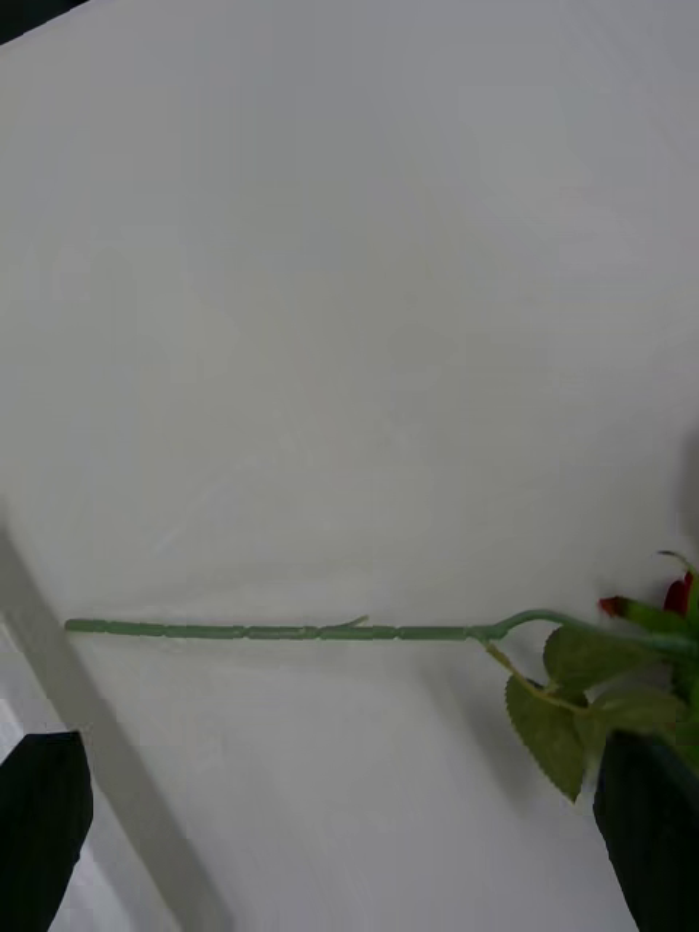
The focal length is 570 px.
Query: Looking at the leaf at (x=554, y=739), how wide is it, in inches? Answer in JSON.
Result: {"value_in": 0.9}
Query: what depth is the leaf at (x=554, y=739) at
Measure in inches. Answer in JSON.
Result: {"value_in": 9.3}
